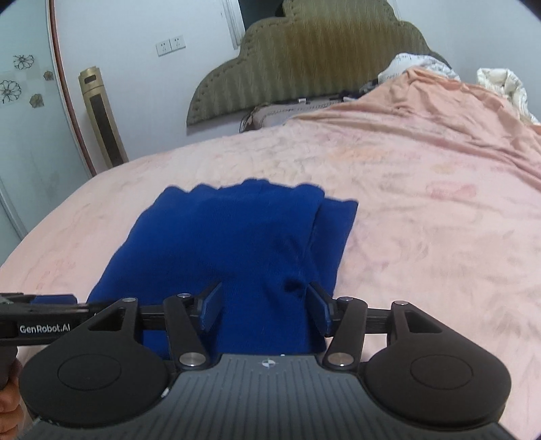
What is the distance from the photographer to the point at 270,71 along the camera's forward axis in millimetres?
1273

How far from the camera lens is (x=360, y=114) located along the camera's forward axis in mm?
540

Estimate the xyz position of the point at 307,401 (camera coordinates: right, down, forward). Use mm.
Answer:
(8, 37, 43)

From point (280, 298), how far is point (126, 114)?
1595mm

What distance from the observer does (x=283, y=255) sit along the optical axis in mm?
181

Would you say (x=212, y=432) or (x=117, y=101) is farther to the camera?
(x=117, y=101)

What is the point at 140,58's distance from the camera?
3.620ft

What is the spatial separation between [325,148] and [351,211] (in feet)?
0.776

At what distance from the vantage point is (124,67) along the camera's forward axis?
43.55 inches

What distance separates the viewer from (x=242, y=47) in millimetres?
1174

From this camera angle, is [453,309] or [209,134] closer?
[453,309]

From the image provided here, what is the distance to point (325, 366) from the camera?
0.055 meters

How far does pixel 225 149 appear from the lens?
0.581 meters

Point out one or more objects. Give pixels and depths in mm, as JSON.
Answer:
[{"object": "headboard", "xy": [321, 58], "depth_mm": 1272}]

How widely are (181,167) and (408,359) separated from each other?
572 mm

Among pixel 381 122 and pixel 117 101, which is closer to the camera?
pixel 381 122

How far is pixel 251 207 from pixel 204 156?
0.391m

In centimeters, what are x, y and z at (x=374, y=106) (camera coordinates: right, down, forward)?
(28.2, -31.8, 56.8)
